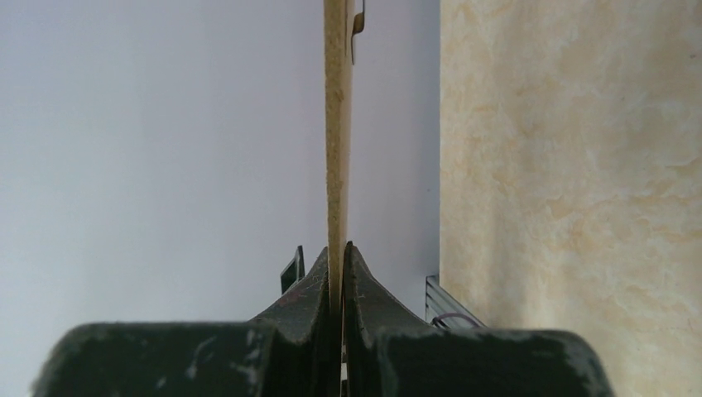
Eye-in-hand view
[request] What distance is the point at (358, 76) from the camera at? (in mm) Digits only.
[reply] 739
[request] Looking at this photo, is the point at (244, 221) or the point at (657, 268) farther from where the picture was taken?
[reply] point at (244, 221)
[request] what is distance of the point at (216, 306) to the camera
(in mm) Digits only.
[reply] 759
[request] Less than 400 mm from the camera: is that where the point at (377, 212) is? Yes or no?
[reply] No.
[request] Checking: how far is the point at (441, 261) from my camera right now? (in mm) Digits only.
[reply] 781
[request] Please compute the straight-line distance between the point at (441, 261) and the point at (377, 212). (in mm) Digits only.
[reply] 176
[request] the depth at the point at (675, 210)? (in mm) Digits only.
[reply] 314
